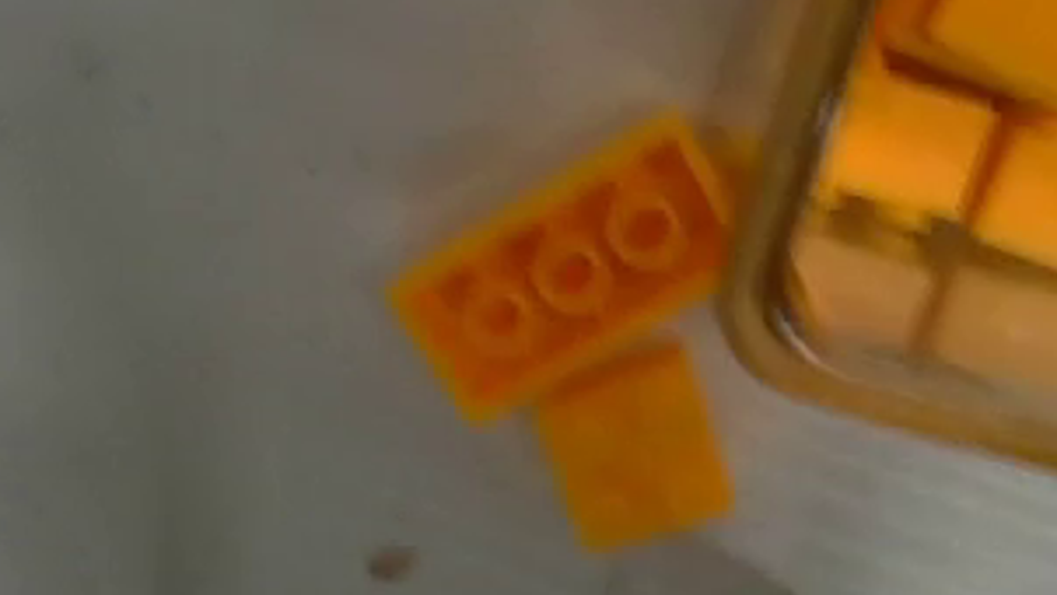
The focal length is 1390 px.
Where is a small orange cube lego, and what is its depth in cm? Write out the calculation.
Location: (631, 446)
Edges: (605, 364), (661, 533)
Apparent size = sqrt((661 - 605)**2 + (533 - 364)**2) = 178 px
Actual size ~ 1.8 cm
Distance = focal length * actual size / apparent size = 1390 * 1.8 / 178 = 14.1 cm
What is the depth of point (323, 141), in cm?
13.5
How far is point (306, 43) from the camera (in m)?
0.132
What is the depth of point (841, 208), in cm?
12.1
